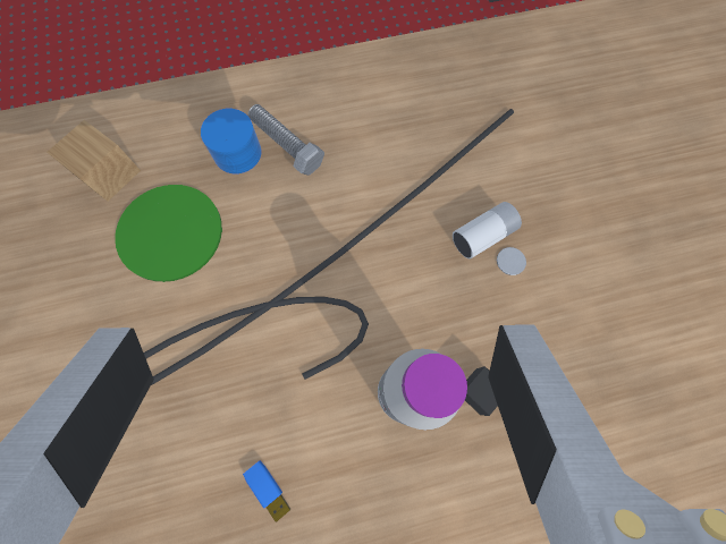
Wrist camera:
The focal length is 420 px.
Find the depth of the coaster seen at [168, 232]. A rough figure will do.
35 cm or so.

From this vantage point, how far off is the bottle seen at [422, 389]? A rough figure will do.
I'd say 20 cm.

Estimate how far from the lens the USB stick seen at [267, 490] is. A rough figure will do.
It's about 29 cm away.

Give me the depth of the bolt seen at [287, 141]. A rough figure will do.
Depth: 36 cm.

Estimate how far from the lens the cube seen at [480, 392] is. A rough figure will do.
It's about 29 cm away.

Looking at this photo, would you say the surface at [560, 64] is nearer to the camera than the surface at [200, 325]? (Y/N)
N

